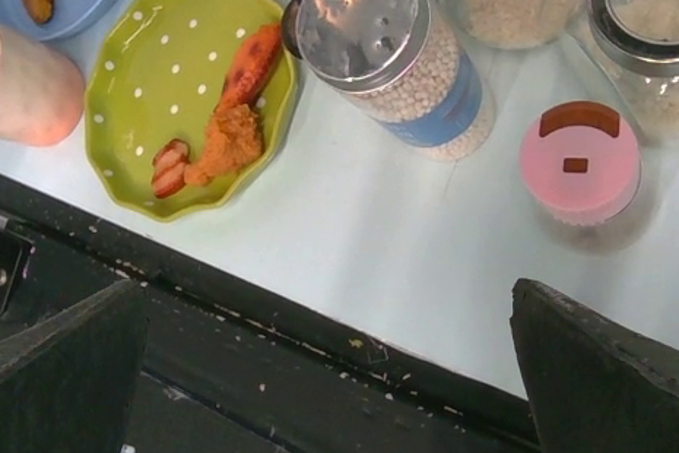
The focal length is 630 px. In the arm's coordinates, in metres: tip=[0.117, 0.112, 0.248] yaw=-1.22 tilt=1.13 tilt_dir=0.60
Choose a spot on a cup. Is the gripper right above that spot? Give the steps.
Cup: pixel (5, 82)
Going straight down, the gripper lands at: (521, 320)
Gap right in the picture ≈ -0.351 m
Gap up in the picture ≈ 0.176 m
Picture right, in the arm's axes = (cos(yaw), sin(yaw)) = (cos(-1.22), sin(-1.22)) = (0.344, -0.939)
Picture up, in the arm's axes = (-sin(yaw), cos(yaw)) = (0.939, 0.344)
Move = gap right · picture right + gap up · picture up = -0.351 · (0.344, -0.939) + 0.176 · (0.939, 0.344) = (0.045, 0.390) m
Goal = tip + move = (0.117, 0.112) + (0.045, 0.390) = (0.162, 0.502) m
Length of the move = √(0.045² + 0.390²) = 0.393 m
Lined up (within 0.02 m)? 0.393 ≥ 0.02, so no
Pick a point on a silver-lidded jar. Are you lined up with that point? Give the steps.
Silver-lidded jar: pixel (374, 35)
Going straight down, the gripper lands at: (521, 320)
Gap right in the picture ≈ -0.025 m
Gap up in the picture ≈ 0.111 m
Picture right, in the arm's axes = (cos(yaw), sin(yaw)) = (cos(-1.22), sin(-1.22)) = (0.344, -0.939)
Picture up, in the arm's axes = (-sin(yaw), cos(yaw)) = (0.939, 0.344)
Move = gap right · picture right + gap up · picture up = -0.025 · (0.344, -0.939) + 0.111 · (0.939, 0.344) = (0.096, 0.062) m
Goal = tip + move = (0.117, 0.112) + (0.096, 0.062) = (0.213, 0.174) m
Length of the move = √(0.096² + 0.062²) = 0.114 m
Lined up (within 0.02 m)? 0.114 ≥ 0.02, so no
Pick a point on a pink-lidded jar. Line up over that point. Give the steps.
Pink-lidded jar: pixel (581, 162)
Going straight down, the gripper lands at: (521, 320)
Gap right in the picture ≈ 0.047 m
Gap up in the picture ≈ 0.061 m
Picture right, in the arm's axes = (cos(yaw), sin(yaw)) = (cos(-1.22), sin(-1.22)) = (0.344, -0.939)
Picture up, in the arm's axes = (-sin(yaw), cos(yaw)) = (0.939, 0.344)
Move = gap right · picture right + gap up · picture up = 0.047 · (0.344, -0.939) + 0.061 · (0.939, 0.344) = (0.073, -0.023) m
Goal = tip + move = (0.117, 0.112) + (0.073, -0.023) = (0.190, 0.089) m
Length of the move = √(0.073² + (-0.023)²) = 0.077 m
Lined up before the move (within 0.02 m)? 0.077 ≥ 0.02, so no
